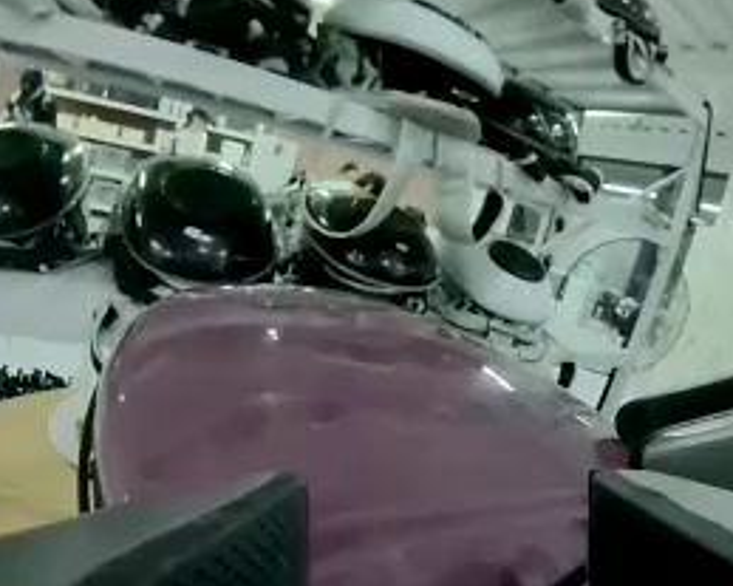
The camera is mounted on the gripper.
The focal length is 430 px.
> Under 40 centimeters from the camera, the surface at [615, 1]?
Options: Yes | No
No
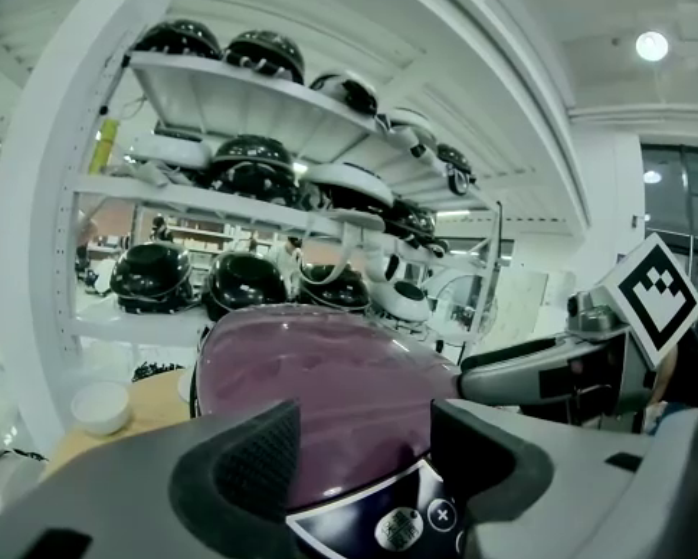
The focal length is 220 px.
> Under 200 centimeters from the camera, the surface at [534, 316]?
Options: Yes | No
No
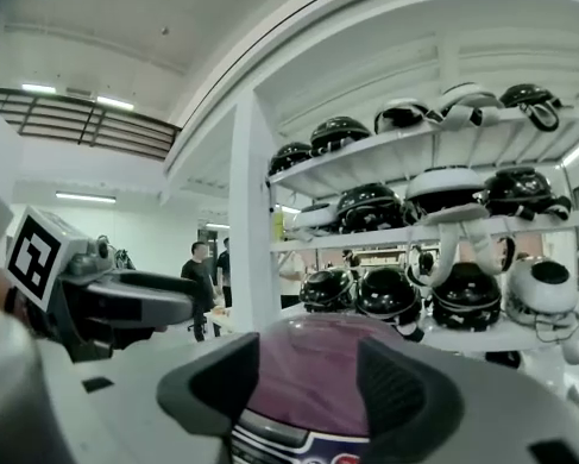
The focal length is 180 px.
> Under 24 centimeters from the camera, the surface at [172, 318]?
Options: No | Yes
Yes
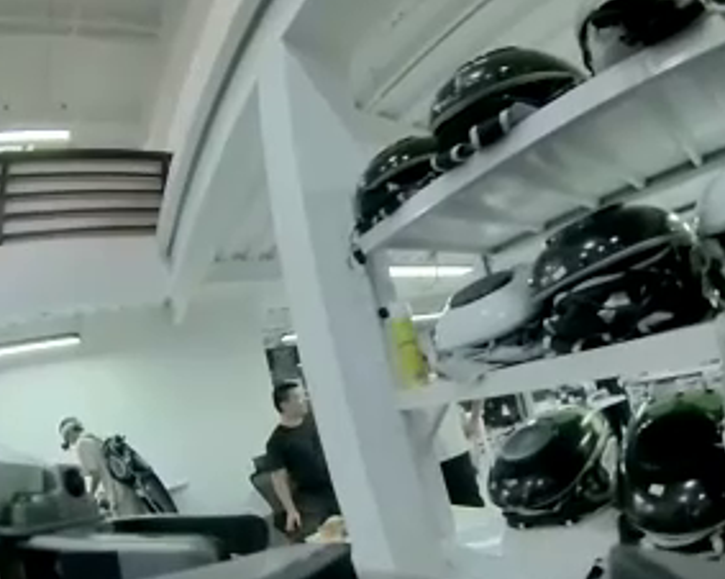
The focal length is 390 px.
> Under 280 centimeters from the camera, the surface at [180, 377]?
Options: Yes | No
No
